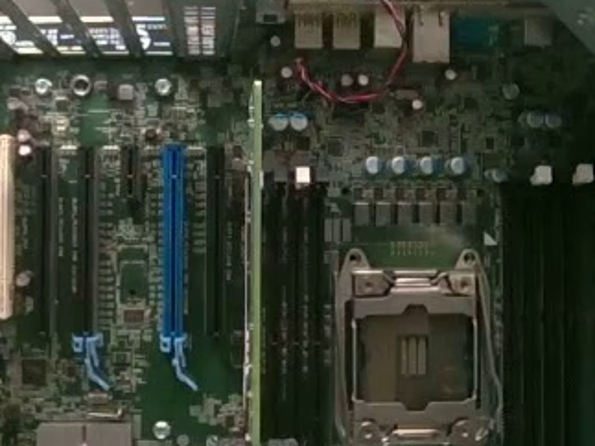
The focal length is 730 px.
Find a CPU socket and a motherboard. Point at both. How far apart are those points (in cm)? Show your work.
CPU socket: pixel (408, 384), depth ≈ 34.9 cm
Motherboard: pixel (194, 255), depth ≈ 35.2 cm
Gap in the image plane ≈ 12.0 cm
Depth gap = 35.2 - 34.9 = 0.3 cm
Total distance = sqrt(gap in the image plane^2 + depth gap^2) = sqrt(12.0^2 + 0.3^2) = 12.0 cm
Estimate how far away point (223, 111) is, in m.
0.356
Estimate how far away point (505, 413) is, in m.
0.349
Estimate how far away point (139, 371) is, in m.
0.350
